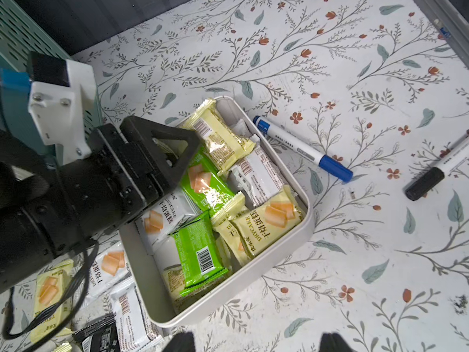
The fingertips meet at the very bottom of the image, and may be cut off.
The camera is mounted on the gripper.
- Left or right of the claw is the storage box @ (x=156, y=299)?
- left
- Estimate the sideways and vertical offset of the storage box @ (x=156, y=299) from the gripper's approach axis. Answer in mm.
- The sideways and vertical offset from the gripper's axis to the storage box @ (x=156, y=299) is 108 mm to the left and 125 mm down.
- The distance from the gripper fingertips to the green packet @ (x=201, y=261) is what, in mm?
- 192 mm away.
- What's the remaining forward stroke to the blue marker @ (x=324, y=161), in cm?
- 22.8 cm more.
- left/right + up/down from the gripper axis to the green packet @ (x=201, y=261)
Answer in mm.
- Shift 63 mm to the left and 94 mm down.
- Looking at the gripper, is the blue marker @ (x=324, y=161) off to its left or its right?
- Looks like right.
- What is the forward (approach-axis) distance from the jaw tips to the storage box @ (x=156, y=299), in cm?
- 13.8 cm.
